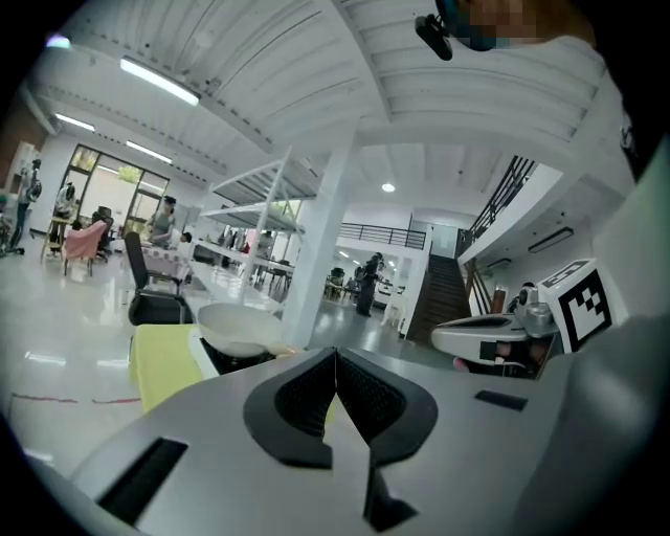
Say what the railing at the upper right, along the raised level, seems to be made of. The railing seems to be made of dark metal.
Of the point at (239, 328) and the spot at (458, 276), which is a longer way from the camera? I'd go with the spot at (458, 276).
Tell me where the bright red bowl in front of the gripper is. The bowl in front of the gripper is white, not red, and it sits just beyond the gripper to the left of centre.
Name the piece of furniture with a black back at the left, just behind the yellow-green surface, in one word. Chair
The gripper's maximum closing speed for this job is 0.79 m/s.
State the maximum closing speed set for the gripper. 0.79 m/s
